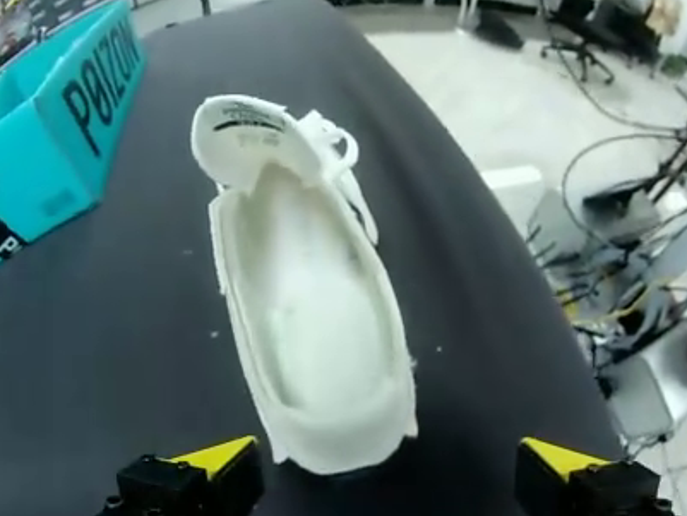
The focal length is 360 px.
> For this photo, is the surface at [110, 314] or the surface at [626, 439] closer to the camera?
surface at [110, 314]
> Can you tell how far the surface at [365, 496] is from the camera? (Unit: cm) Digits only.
19.0
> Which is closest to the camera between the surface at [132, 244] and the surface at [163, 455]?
surface at [163, 455]
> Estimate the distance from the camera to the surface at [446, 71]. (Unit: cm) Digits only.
195.9
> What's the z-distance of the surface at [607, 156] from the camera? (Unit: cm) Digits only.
155.9
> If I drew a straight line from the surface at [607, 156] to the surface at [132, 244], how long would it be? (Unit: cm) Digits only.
213.3
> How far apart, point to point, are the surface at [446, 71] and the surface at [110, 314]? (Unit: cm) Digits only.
222.7
